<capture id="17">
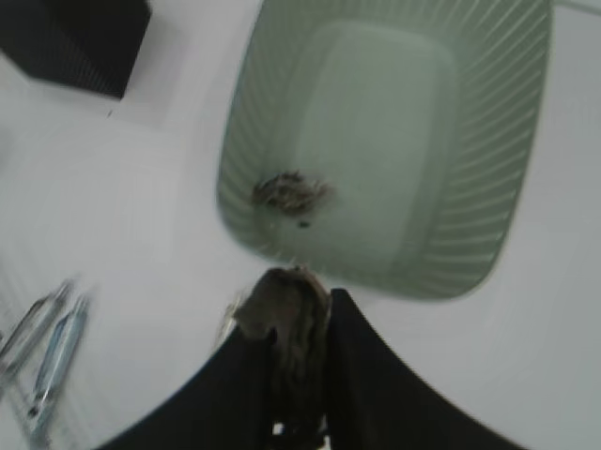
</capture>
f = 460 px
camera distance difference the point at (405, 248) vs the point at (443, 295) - 8.0 cm
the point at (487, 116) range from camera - 29.5 cm
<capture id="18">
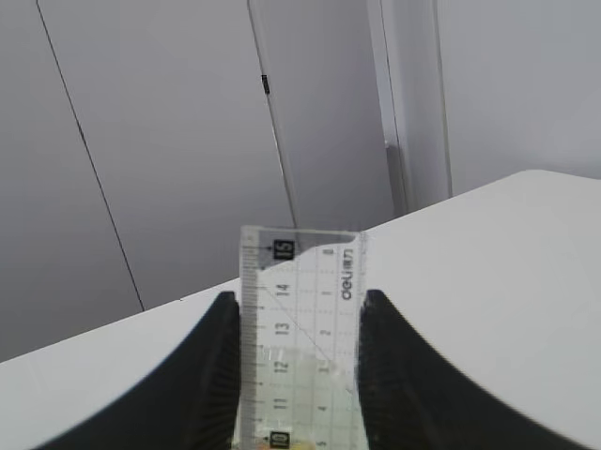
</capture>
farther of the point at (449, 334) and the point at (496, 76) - the point at (496, 76)
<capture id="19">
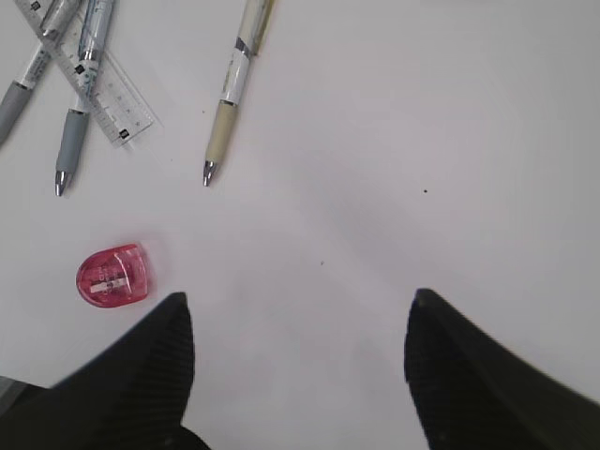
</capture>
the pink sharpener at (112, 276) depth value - 28.8 cm
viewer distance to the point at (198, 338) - 30.1 cm
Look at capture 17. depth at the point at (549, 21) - 24.6 cm
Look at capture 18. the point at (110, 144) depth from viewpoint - 101.0 cm
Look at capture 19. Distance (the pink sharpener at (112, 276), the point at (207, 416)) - 11.0 cm
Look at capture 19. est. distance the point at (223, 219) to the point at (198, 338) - 7.9 cm
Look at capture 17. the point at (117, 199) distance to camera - 31.4 cm
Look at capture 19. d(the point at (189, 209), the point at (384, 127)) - 13.7 cm
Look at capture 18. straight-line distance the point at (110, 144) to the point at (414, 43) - 76.7 cm
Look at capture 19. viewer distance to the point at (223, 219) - 29.9 cm
